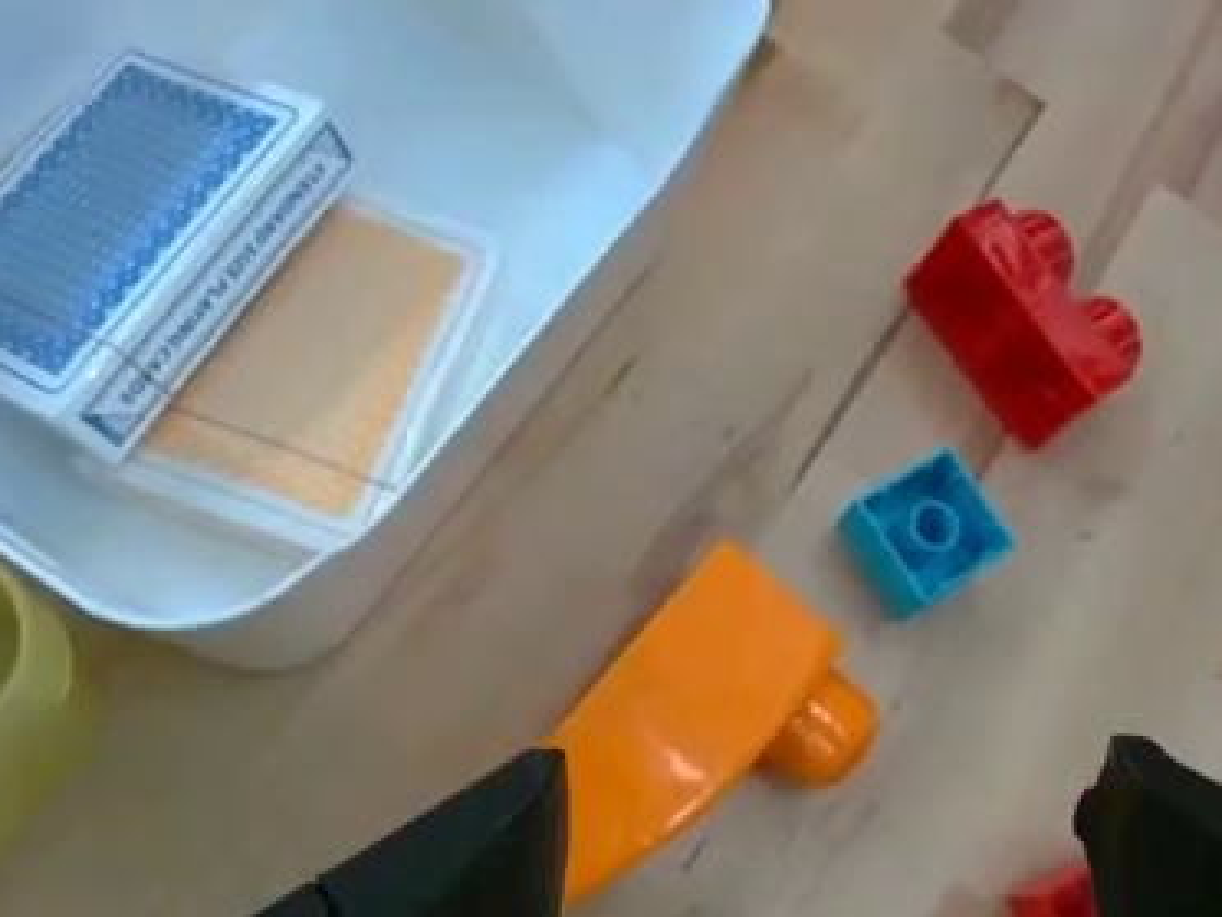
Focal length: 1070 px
Question: Before I do anything, I need to know how wide the blue block near (921, 534) is.
Answer: around 3.8 centimeters

Question: How far would I have to move to get from the orange block near (707, 705) to the blue block near (921, 534) in a straight line?
Answer: around 8.0 centimeters

Question: How far off is the orange block near (707, 705) from whoever took this picture?
Answer: around 23.6 centimeters

Question: What depth would a depth sensor at the camera report for the blue block near (921, 534)?
Answer: around 27.8 centimeters

